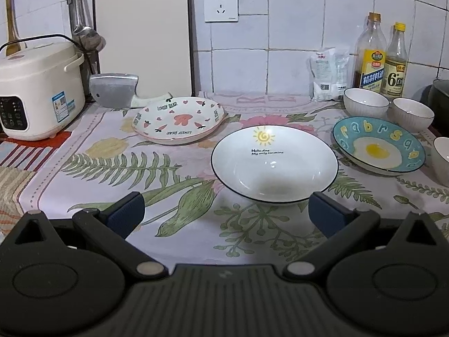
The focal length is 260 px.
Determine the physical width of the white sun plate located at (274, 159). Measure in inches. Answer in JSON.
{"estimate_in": 8.0}
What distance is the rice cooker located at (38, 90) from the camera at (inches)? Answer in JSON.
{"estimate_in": 18.4}
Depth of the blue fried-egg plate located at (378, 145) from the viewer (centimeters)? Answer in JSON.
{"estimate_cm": 45.9}
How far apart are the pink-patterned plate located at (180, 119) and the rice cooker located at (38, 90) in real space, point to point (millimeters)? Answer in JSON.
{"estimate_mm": 345}
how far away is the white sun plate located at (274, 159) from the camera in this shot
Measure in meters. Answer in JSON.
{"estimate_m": 0.446}
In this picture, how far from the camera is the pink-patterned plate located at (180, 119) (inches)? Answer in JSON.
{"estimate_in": 22.9}
